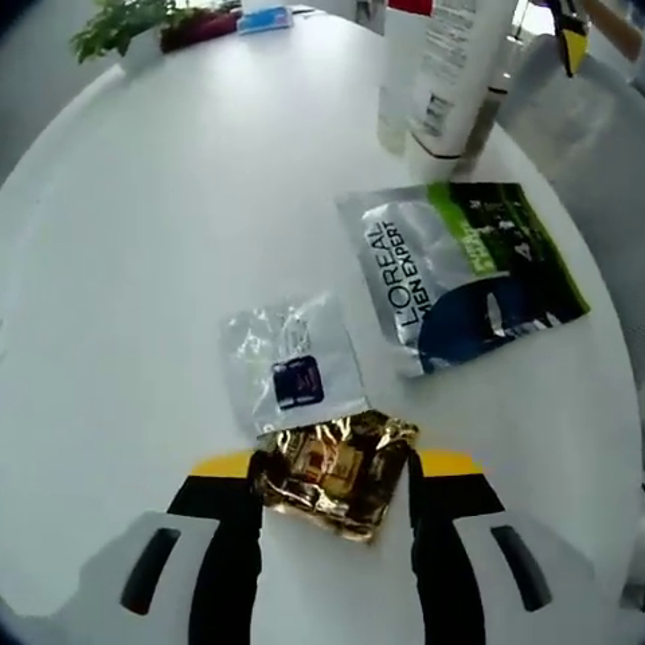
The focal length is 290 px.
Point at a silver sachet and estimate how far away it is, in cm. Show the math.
Pixel: (293, 366)
Opposite edges: (226, 379), (353, 349)
Span in the image = sqrt((353 - 226)**2 + (379 - 349)**2) = 130 px
Actual span ~ 6.5 cm
Distance = focal length * actual span / span in the image = 290 * 6.5 / 130 = 14.5 cm
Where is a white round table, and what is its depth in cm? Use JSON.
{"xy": [139, 268], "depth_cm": 15.9}
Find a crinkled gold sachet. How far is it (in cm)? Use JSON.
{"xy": [336, 470], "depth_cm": 12.0}
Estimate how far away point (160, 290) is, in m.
0.15
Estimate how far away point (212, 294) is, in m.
0.15
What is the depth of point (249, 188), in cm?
17.5
